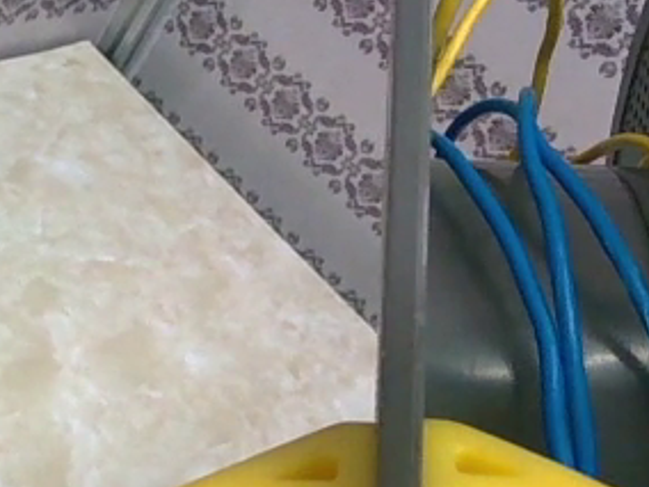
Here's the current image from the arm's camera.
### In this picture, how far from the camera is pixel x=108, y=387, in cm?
64.6

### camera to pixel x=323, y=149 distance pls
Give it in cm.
87.9

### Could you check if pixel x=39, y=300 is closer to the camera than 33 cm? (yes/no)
No

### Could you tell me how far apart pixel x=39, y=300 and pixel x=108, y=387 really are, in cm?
8.1

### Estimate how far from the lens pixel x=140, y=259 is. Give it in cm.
74.2

